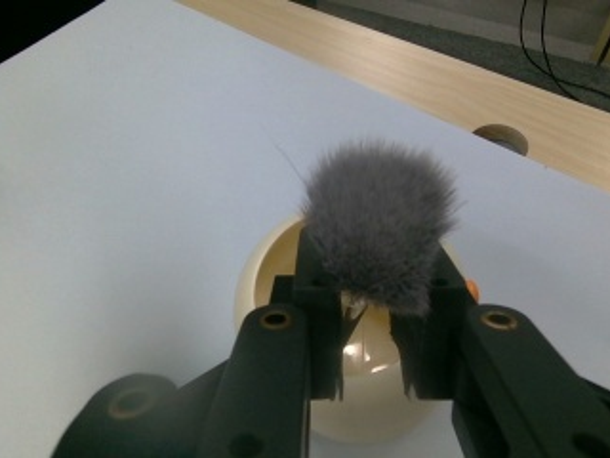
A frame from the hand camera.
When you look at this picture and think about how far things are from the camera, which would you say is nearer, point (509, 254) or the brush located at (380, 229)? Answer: the brush located at (380, 229)
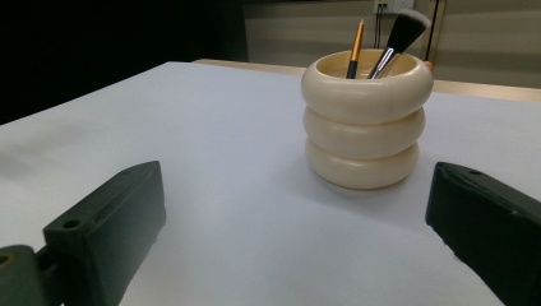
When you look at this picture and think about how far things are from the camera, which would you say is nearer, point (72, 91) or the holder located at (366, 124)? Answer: the holder located at (366, 124)
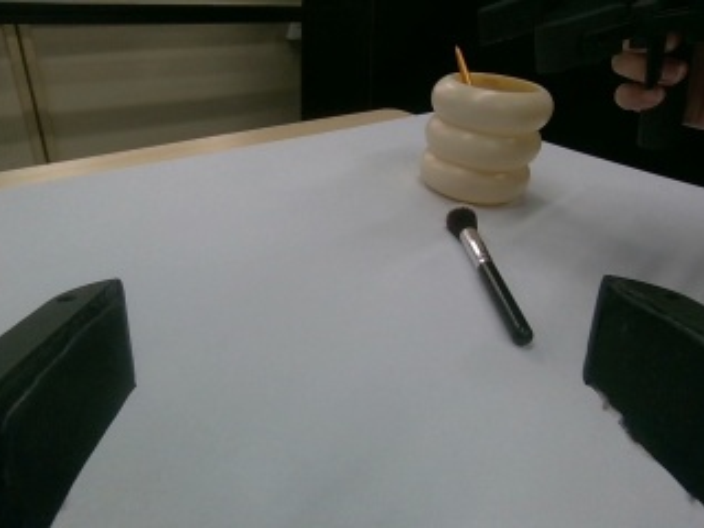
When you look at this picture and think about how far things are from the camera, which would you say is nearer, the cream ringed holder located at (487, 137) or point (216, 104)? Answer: the cream ringed holder located at (487, 137)
